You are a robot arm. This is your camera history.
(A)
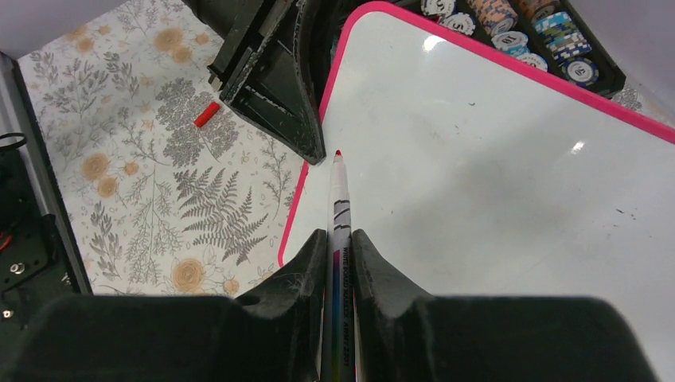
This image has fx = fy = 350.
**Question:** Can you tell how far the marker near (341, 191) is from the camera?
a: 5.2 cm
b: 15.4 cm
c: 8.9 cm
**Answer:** b: 15.4 cm

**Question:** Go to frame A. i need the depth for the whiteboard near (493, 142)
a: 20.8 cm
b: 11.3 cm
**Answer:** a: 20.8 cm

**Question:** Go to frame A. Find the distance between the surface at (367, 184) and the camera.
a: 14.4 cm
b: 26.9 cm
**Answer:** b: 26.9 cm

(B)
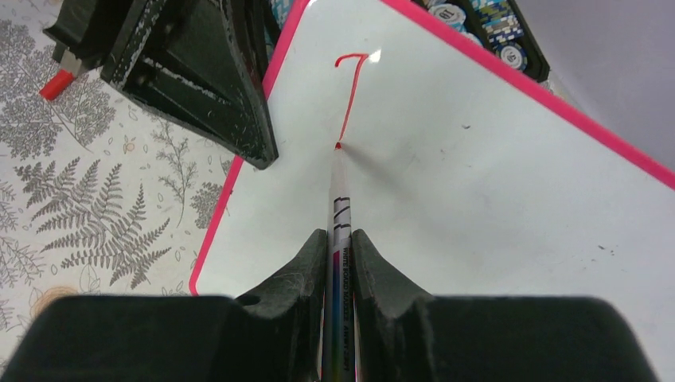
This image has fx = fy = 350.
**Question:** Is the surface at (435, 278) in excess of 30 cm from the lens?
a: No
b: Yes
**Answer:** a: No

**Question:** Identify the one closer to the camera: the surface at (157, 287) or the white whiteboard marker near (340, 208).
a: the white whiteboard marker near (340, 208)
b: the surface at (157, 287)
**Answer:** a: the white whiteboard marker near (340, 208)

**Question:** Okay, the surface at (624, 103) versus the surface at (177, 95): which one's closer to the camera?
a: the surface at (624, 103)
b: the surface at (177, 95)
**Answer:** b: the surface at (177, 95)

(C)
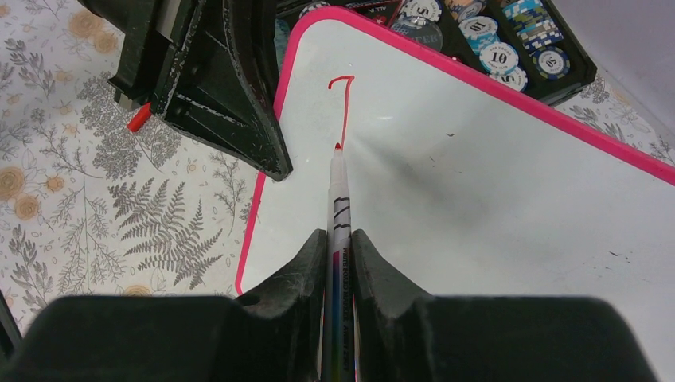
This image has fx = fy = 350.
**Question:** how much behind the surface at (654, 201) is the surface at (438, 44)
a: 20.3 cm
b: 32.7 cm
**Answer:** a: 20.3 cm

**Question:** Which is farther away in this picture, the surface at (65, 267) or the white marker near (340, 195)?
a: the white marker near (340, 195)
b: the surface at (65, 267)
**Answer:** b: the surface at (65, 267)

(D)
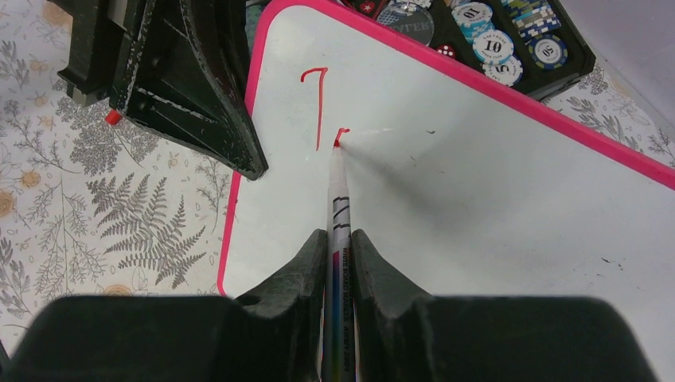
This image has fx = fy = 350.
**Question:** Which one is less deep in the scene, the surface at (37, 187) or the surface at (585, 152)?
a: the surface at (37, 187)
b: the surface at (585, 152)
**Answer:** b: the surface at (585, 152)

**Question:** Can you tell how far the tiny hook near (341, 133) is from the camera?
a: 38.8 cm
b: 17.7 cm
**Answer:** b: 17.7 cm

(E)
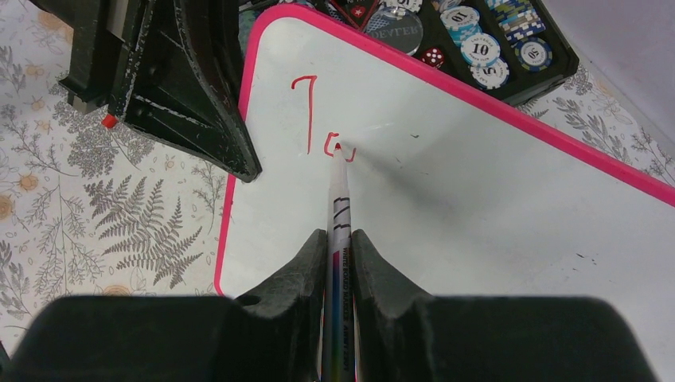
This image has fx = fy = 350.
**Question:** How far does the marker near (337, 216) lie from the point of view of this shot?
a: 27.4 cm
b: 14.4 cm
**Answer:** b: 14.4 cm

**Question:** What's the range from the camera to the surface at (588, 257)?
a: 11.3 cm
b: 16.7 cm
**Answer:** b: 16.7 cm

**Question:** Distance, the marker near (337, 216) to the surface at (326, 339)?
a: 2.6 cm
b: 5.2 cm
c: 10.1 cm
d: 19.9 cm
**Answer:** b: 5.2 cm

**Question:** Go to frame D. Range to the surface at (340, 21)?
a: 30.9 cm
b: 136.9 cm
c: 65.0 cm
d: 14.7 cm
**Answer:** d: 14.7 cm

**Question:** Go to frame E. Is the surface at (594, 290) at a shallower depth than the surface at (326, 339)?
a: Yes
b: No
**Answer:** b: No

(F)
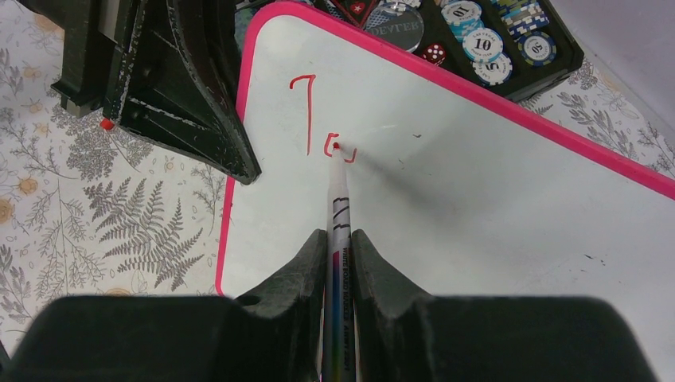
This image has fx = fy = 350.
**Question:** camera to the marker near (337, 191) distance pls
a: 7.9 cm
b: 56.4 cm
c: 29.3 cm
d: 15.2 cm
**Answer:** d: 15.2 cm

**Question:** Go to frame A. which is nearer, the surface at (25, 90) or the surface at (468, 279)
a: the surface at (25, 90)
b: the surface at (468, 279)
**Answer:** b: the surface at (468, 279)

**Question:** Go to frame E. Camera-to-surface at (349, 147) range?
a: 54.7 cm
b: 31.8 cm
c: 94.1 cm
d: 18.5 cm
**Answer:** d: 18.5 cm

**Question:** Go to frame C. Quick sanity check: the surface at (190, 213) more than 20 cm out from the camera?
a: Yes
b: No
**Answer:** a: Yes

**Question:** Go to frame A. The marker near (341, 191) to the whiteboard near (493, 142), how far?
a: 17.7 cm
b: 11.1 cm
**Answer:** b: 11.1 cm

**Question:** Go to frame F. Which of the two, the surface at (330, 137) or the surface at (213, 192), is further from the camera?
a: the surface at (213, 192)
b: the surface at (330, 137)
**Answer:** a: the surface at (213, 192)

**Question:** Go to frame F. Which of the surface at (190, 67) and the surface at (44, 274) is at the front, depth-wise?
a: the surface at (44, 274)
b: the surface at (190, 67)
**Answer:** b: the surface at (190, 67)

